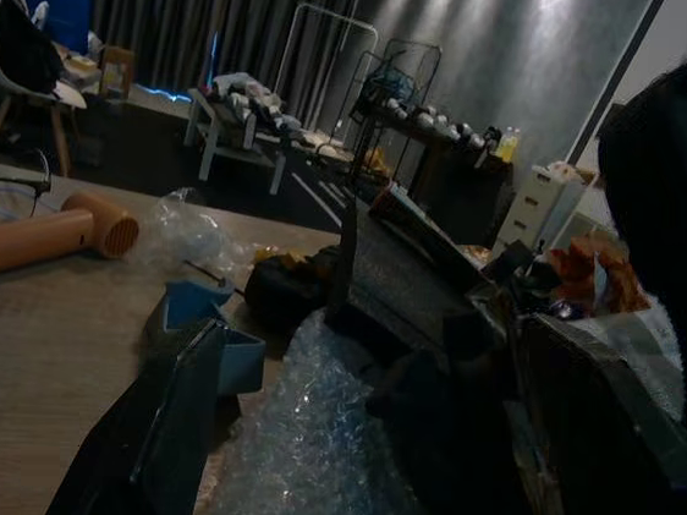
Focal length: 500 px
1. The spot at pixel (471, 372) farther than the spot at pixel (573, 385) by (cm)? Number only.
12.5
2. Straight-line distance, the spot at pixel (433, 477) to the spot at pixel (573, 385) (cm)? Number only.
12.7
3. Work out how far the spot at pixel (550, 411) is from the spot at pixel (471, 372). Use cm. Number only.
12.0
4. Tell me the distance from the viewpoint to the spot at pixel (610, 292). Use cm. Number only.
53.7
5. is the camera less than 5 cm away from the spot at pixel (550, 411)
no
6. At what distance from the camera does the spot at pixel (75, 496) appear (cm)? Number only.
6.0
